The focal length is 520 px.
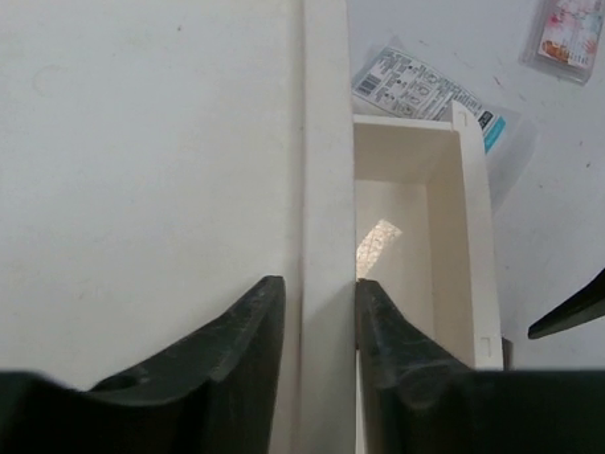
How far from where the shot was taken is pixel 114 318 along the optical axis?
158 millimetres

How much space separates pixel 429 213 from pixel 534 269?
13.8 centimetres

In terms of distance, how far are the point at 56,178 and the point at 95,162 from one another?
1.3 cm

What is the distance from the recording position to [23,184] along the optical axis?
0.545 feet

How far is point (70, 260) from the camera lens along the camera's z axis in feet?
0.53

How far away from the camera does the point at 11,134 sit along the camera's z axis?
0.17 meters

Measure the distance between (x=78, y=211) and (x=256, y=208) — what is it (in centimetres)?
5.5

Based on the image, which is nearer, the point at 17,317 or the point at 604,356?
the point at 17,317

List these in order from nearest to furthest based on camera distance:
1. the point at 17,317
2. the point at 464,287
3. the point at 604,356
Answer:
the point at 17,317 → the point at 464,287 → the point at 604,356

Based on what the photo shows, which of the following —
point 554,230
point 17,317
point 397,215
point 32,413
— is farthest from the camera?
point 554,230

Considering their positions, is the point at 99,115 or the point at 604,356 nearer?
the point at 99,115

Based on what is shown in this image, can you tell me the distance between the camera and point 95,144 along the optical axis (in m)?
0.17

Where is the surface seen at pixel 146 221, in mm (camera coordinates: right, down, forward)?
(-48, -2, 166)

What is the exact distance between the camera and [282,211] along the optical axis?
0.17 m

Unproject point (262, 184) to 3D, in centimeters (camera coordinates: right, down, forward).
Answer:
(-1.3, -1.4, 16.9)

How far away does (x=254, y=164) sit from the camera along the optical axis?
0.562 ft

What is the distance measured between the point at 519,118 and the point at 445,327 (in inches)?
8.82

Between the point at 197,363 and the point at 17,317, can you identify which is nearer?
the point at 197,363

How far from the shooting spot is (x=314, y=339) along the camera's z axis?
5.47 inches

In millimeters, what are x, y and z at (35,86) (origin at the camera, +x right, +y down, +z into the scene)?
(-88, -46, 177)

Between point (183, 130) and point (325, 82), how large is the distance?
0.05 meters

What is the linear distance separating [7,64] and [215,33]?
0.07 m

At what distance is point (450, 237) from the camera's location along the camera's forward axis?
0.29 meters
